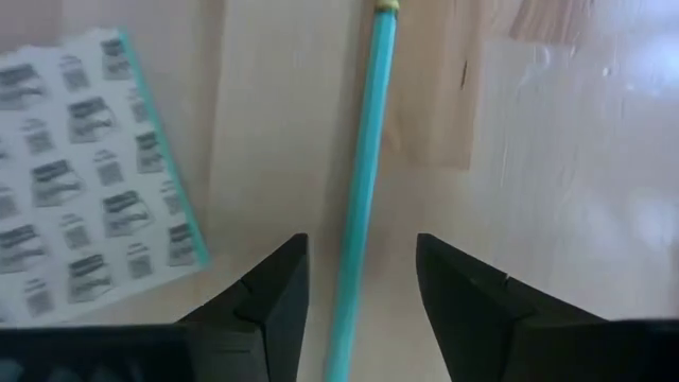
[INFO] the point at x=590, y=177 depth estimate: 12.5cm
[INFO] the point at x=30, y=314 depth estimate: 9.9cm
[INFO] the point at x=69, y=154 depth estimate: 10.1cm
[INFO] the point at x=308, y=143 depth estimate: 11.1cm
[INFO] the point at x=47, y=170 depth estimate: 10.0cm
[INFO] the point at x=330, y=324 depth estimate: 11.3cm
